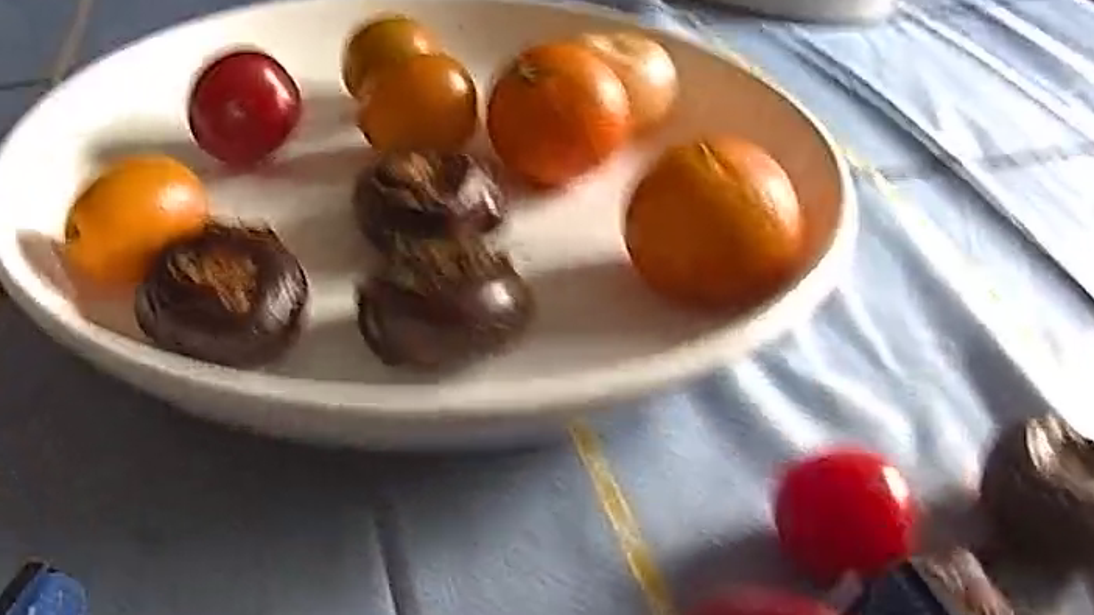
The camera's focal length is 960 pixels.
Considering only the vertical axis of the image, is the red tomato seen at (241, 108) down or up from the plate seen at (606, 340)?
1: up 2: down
1: up
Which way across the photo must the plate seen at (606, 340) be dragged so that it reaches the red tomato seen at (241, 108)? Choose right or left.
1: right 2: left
2: left
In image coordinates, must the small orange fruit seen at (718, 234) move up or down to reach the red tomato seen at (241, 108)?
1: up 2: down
1: up
